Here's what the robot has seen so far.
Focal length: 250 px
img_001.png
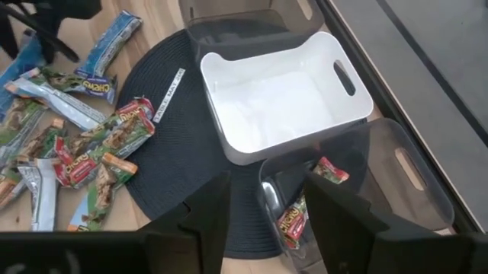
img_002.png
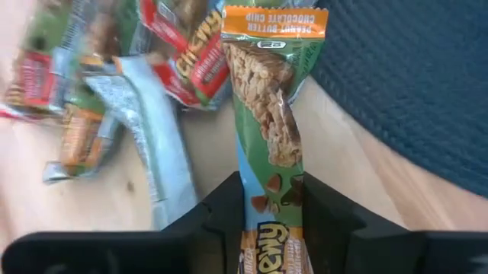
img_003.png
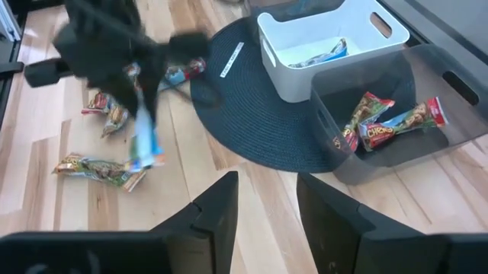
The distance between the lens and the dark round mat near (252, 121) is 15.2 inches.
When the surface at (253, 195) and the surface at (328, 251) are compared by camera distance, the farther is the surface at (253, 195).
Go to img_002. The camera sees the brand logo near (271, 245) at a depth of 3.5 inches.
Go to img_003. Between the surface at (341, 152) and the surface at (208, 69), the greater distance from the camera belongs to the surface at (208, 69).
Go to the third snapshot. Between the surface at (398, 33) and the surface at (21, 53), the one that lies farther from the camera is the surface at (21, 53).
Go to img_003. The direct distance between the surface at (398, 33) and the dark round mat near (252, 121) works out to 10.0 inches.
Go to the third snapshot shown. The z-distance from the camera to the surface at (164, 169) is 13.8 inches.
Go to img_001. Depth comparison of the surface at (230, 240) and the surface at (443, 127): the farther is the surface at (443, 127).
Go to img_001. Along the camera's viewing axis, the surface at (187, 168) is 13.0 inches out.
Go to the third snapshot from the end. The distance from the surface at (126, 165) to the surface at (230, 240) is 6.2 inches.
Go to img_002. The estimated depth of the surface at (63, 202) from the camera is 6.0 inches.
